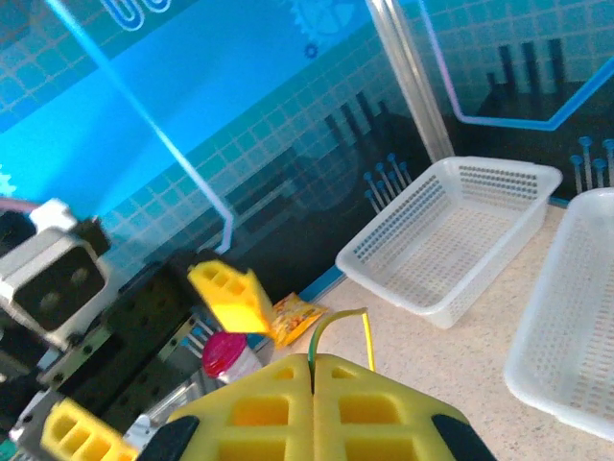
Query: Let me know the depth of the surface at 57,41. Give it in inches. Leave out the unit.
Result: 22.5
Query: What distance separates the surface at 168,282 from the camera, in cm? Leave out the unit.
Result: 25.2
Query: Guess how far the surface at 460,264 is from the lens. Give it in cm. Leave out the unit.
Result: 69.2
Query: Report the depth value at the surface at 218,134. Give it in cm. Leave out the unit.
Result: 71.3
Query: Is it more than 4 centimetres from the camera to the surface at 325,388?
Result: yep
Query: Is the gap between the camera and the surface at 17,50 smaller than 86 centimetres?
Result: yep
